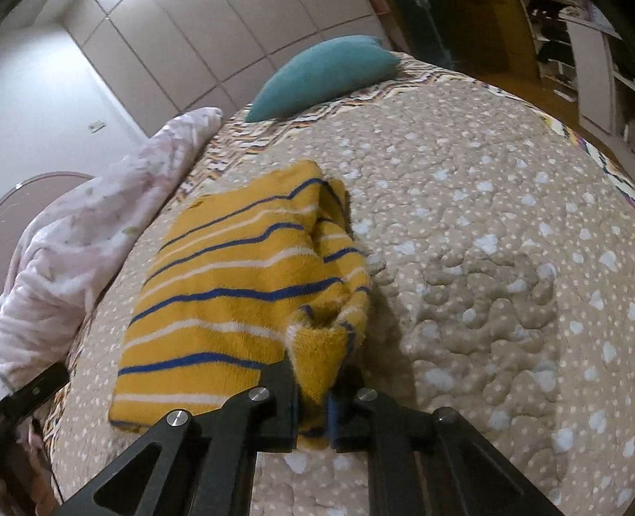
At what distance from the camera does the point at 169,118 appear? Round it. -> I'd say 68 in.
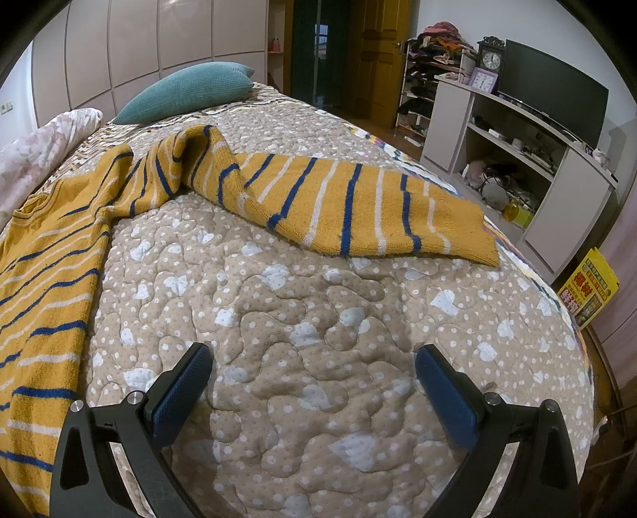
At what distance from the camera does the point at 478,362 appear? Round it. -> I'd say 4 in.
